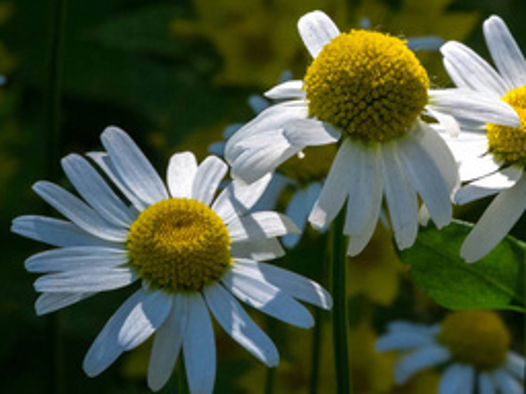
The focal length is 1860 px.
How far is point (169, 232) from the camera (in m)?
0.274
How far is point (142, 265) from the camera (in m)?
0.273
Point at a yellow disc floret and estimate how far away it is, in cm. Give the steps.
Position in the image: (366, 85)
Opposite edges: (307, 72), (426, 101)
Size in the image = √((426 − 307)² + (101 − 72)²) = 122 px
Real size ≈ 1.8 cm
Depth = focal length × real size / size in the image = 1860 × 1.8 / 122 = 27.4 cm
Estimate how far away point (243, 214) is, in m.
0.281
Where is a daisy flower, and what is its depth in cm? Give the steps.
Position in the image: (364, 130)
Opposite edges: (268, 95), (455, 165)
Size in the image = √((455 − 268)² + (165 − 95)²) = 200 px
Real size ≈ 2.9 cm
Depth = focal length × real size / size in the image = 1860 × 2.9 / 200 = 27.0 cm
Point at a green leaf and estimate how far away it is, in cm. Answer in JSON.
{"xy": [471, 276], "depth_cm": 29.3}
